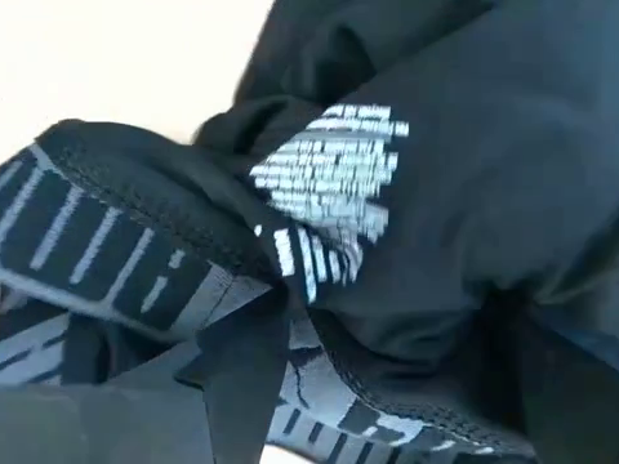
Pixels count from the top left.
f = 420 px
Input: Estimate depth: point (275, 330).
[a] 92 mm
[b] 202 mm
Output: [a] 92 mm
Input: Kindly provide the distance between point (544, 43) and point (133, 326).
[a] 171 mm
[b] 263 mm
[c] 111 mm
[d] 406 mm
Output: [c] 111 mm
Input: How far away from the viewer does point (390, 114) sit?
[a] 713 mm
[b] 179 mm
[c] 90 mm
[d] 357 mm
Output: [c] 90 mm
Input: Point (586, 74) further away than point (36, 117)?
[a] No
[b] Yes
Output: [a] No
Input: Estimate how far from the lens point (133, 326) is.
[a] 317 mm
[b] 176 mm
[c] 570 mm
[d] 98 mm
Output: [d] 98 mm
